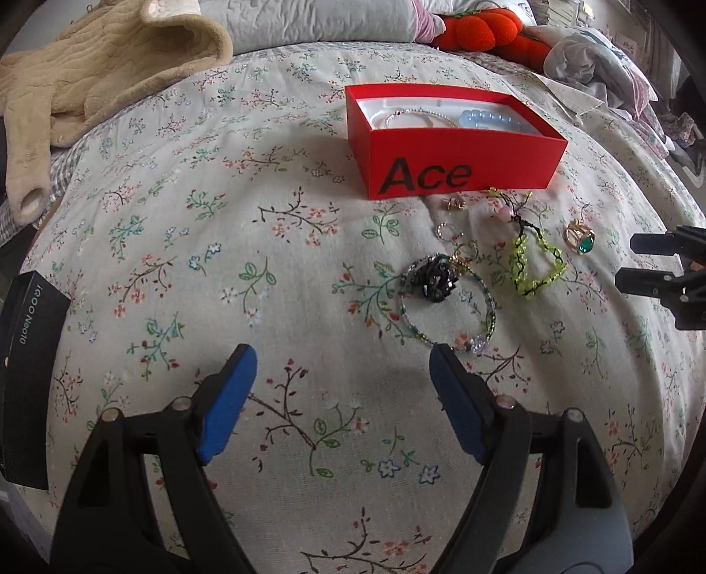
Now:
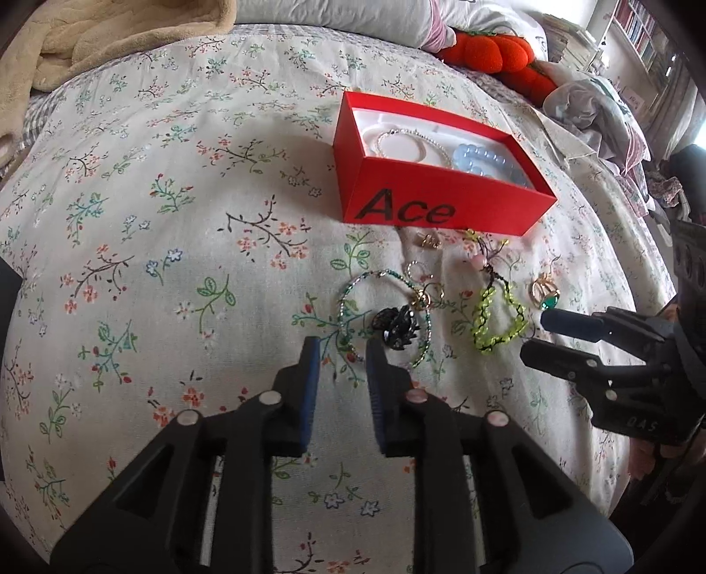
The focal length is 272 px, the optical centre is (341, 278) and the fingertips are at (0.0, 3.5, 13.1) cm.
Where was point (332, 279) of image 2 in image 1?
[365, 248]
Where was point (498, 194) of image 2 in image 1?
[509, 145]
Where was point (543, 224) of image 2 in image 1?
[565, 175]
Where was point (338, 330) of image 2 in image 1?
[377, 291]
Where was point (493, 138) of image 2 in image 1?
[495, 102]
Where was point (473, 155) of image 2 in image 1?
[478, 118]
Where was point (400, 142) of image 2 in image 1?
[407, 120]
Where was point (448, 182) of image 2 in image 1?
[457, 141]
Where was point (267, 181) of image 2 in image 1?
[292, 176]
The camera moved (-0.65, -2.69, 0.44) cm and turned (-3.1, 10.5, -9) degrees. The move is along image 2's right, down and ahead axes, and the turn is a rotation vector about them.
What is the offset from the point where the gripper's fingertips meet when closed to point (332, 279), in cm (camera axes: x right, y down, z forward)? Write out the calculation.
Same point in image 1: (365, 248)
Lens distortion: small
With the camera's turn undone = (365, 248) rotated by (3.1, -10.5, 9) degrees = (321, 233)
Disparity in y = 233 - 279 = -46 px
Pixels from centre = 233 - 278 = -45 px
Depth = (focal length × move down - pixels from centre × move ahead) / disparity = (272 × (-2.69) - (-45) × 0.44) / (-46) = (-731.68 - (-19.8)) / (-46) = -711.88 / (-46) = 15.5 cm
Right of the camera = (x - centre x) × depth / focal length = (332 - 341) × 15.5 / 272 = -0.5 cm
Down from the camera = (y - centre y) × depth / focal length = (279 - 278) × 15.5 / 272 = 0.1 cm
From the fingertips = (right, down, depth) - fingertips = (-0.5, 0.1, 15.5) - (0.0, 3.5, 13.1) = (-0.5, -3.4, 2.4) cm
Is that point where the fingertips would close? no
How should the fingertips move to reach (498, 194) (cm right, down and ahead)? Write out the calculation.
Same point in image 1: (509, 145)
Lens distortion: too large to triangulate
Depth by eye ≈ 16.2 cm
Right of the camera ≈ 11.1 cm
Down from the camera ≈ -5.9 cm
From the fingertips = (right, down, depth) - fingertips = (11.1, -5.9, 16.2) - (0.0, 3.5, 13.1) = (11.1, -9.4, 3.1) cm
Is that point where the fingertips would close? no
